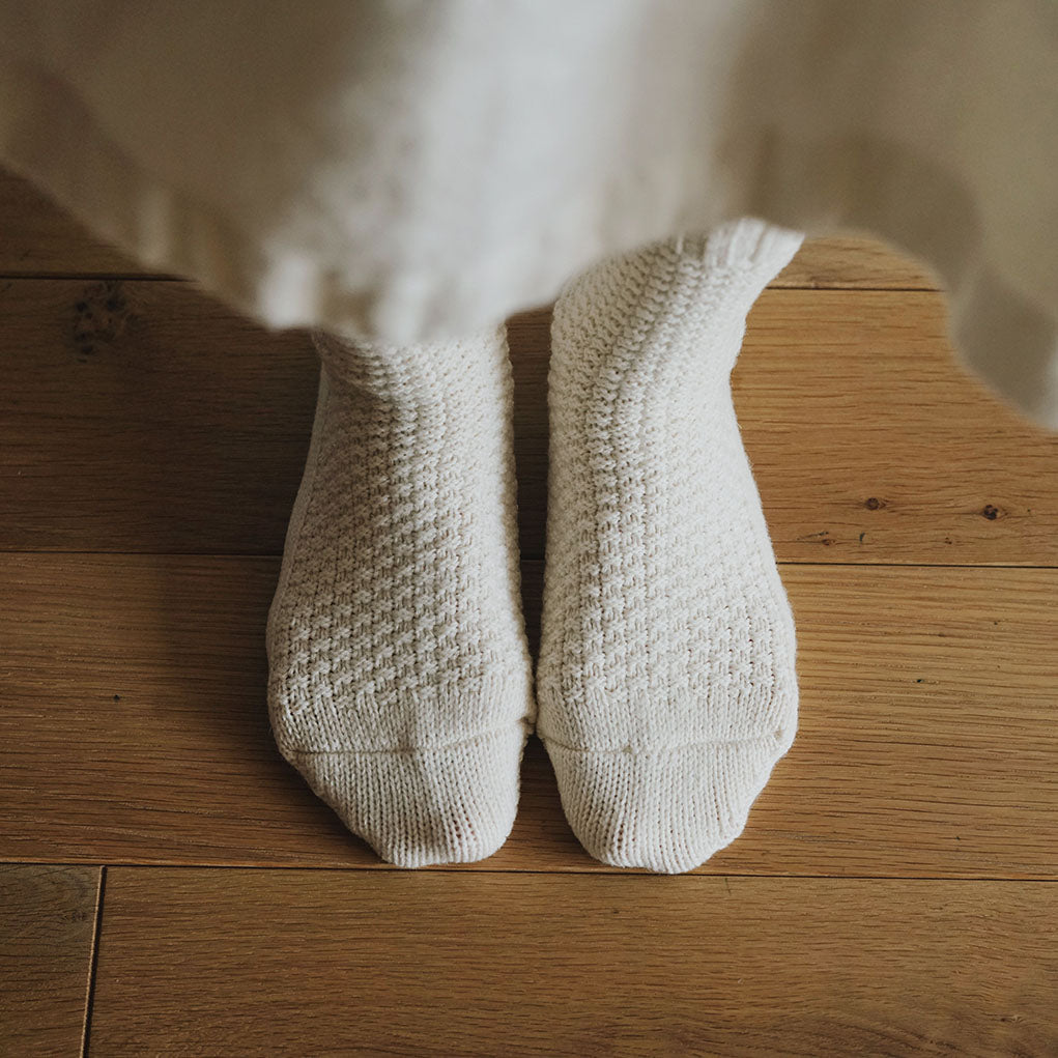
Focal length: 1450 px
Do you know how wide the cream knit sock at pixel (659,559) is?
81 millimetres

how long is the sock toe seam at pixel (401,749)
89 millimetres

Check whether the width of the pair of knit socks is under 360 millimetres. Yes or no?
yes

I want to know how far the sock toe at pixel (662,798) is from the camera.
532 millimetres

